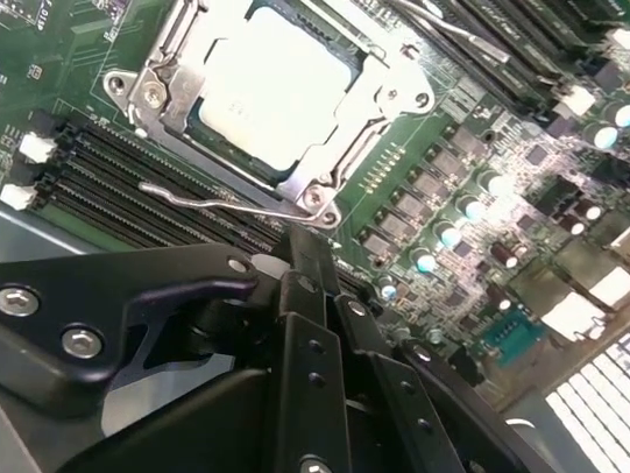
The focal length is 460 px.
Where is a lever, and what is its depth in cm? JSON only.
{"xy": [185, 202], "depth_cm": 18.5}
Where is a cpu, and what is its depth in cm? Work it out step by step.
Position in the image: (269, 87)
Edges: (213, 50), (332, 130)
Size in pixels = √((332 - 213)² + (130 - 50)²) = 143 px
Physical size ≈ 4.9 cm
Depth = focal length · physical size / size in pixels = 460 · 4.9 / 143 = 15.8 cm
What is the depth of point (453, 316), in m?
0.22
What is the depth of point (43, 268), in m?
0.08
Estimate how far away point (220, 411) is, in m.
0.08
